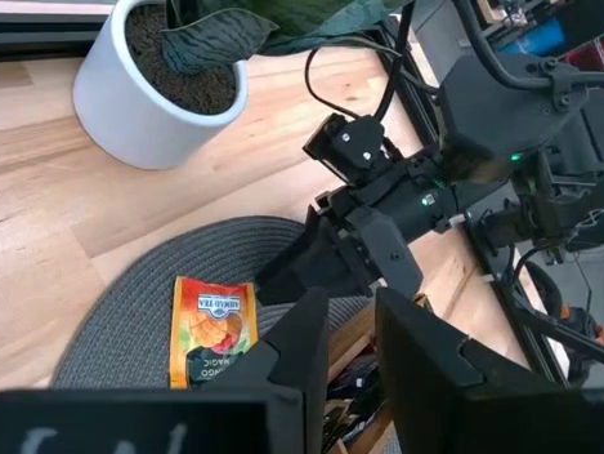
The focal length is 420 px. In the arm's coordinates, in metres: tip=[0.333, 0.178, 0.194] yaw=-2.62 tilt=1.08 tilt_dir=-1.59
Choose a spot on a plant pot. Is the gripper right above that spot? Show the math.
Plant pot: at (156, 89)
Going straight down, the gripper lands at: (92, 393)
Offset right in the picture ≈ -0.029 m (measured parallel to the ground, though from here the point appears right of the landing spot)
Offset up in the picture ≈ 0.158 m
Picture right, in the arm's axes = (cos(yaw), sin(yaw)) = (cos(-2.62), sin(-2.62)) = (-0.867, -0.498)
Picture up, in the arm's axes = (-sin(yaw), cos(yaw)) = (0.498, -0.867)
Move = offset right × picture right + offset up × picture up = -0.029 × (-0.867, -0.498) + 0.158 × (0.498, -0.867) = (0.104, -0.123) m
New position = tip + move = (0.333, 0.178) + (0.104, -0.123) = (0.437, 0.055) m
Length of the move = √(0.104² + (-0.123)²) = 0.161 m
Lined up (within 0.02 m)? 0.161 ≥ 0.02, so no
